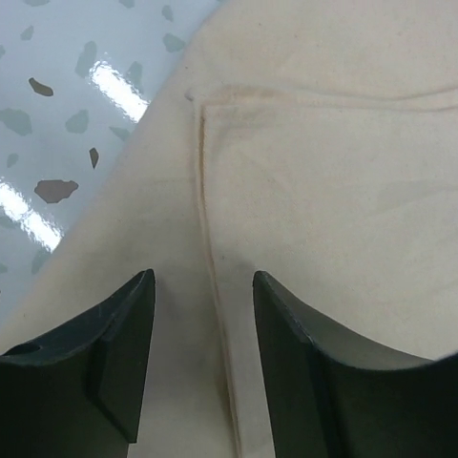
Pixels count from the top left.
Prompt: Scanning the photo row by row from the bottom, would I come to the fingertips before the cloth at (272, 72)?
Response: yes

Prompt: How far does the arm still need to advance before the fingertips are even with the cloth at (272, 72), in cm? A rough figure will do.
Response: approx. 10 centimetres

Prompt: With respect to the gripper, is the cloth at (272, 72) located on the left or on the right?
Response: right

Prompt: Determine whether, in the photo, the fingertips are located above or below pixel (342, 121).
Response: below

